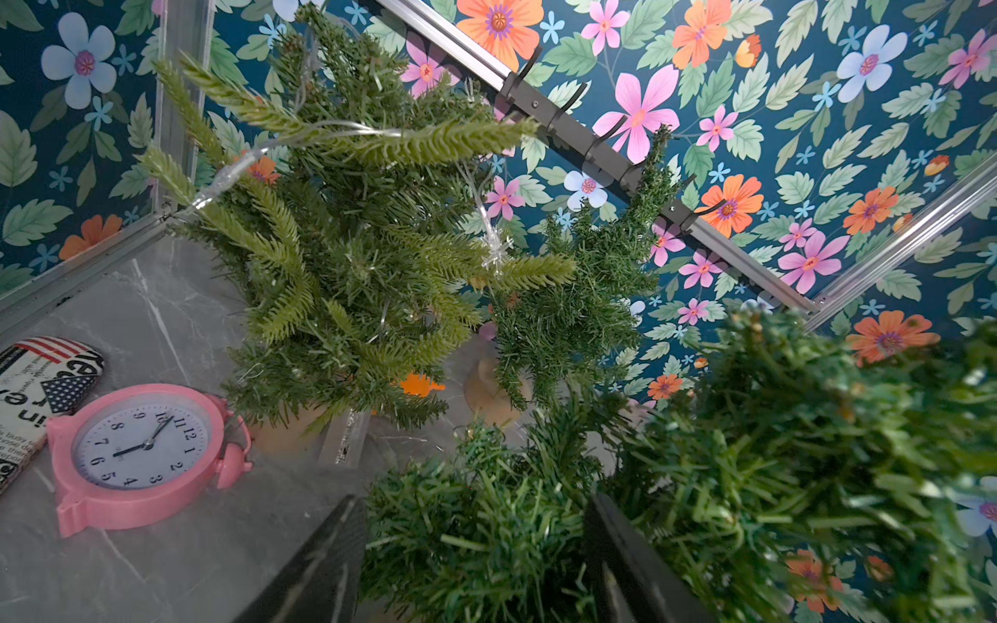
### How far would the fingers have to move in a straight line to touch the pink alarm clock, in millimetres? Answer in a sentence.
The fingertips are 353 millimeters from the pink alarm clock.

